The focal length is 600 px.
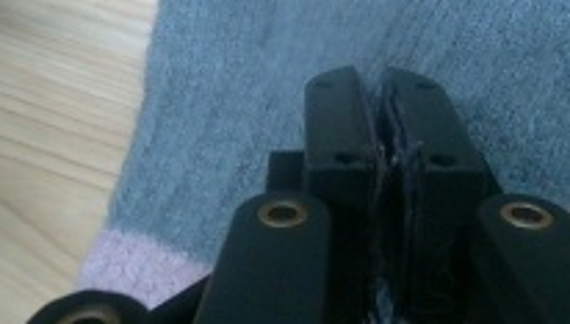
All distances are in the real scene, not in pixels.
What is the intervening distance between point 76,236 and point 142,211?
0.138ft

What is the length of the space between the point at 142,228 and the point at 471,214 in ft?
0.212

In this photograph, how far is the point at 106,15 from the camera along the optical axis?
17.3 cm

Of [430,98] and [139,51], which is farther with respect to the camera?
[139,51]

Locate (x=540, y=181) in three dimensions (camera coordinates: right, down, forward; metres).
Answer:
(0.039, 0.003, 0.091)

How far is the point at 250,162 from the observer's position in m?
0.107

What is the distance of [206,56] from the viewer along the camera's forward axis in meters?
0.124

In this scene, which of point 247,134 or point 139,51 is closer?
point 247,134

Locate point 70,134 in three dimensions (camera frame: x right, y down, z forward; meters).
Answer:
(-0.056, -0.008, 0.160)

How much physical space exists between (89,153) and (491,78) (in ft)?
0.341

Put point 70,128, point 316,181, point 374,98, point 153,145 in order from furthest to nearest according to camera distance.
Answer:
point 70,128 > point 153,145 > point 374,98 > point 316,181

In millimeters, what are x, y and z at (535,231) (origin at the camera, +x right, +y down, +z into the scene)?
(26, 7, 64)

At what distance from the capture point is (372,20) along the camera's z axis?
10.7 centimetres

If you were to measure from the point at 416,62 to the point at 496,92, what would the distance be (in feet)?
0.046

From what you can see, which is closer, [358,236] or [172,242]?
[358,236]

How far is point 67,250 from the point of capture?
14.8 cm

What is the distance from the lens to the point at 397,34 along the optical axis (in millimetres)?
102

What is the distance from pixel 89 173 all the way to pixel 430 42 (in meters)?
0.094

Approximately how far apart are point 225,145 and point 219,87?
0.014 m

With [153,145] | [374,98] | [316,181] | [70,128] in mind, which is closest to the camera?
[316,181]

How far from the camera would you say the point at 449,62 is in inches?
3.83

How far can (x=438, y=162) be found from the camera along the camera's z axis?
7.2cm

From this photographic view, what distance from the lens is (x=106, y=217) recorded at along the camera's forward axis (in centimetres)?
13.6
